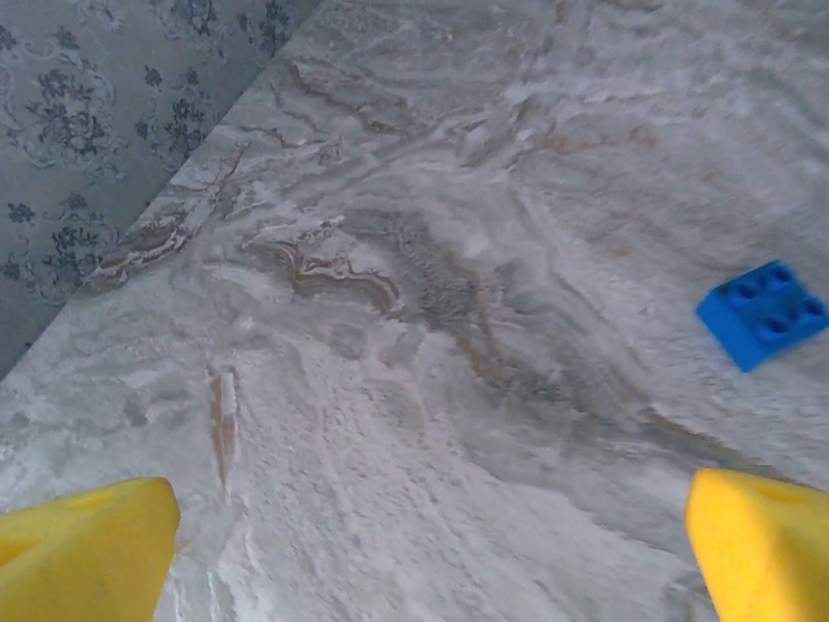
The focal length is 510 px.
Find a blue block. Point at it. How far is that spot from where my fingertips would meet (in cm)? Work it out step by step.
Where the fingertips would meet: at (428, 503), depth ≈ 9.3 cm
Blue block: at (764, 314), depth ≈ 19.1 cm
Forward = object depth - fingertip depth = 19.1 - 9.3 = 9.8 cm
Right of the fingertips ≈ 12.9 cm
Down from the fingertips ≈ -3.4 cm
Distance = √(forward² + right² + down²) = √(9.8² + 12.9² + (-3.4)²) = 16.6 cm
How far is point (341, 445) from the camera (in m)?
0.209
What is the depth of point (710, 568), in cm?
8.8
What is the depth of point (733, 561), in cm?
8.1
